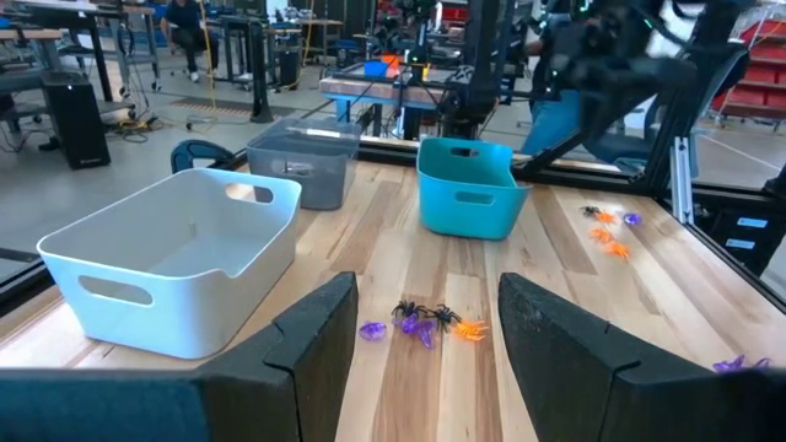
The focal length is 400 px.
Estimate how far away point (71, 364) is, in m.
0.292
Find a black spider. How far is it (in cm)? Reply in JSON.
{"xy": [443, 314], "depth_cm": 37.2}
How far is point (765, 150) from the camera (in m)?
4.031
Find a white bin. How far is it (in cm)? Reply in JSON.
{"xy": [167, 265], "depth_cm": 40.6}
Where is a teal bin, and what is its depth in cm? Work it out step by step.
Position in the image: (473, 197)
Edge pixels: (420, 183), (527, 195)
Size in the image = √((527 − 420)² + (195 − 183)²) = 108 px
Actual size ≈ 12.9 cm
Distance from the camera = focal length × actual size / size in the image = 400 × 12.9 / 108 = 47.8 cm
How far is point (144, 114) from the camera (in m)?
3.894
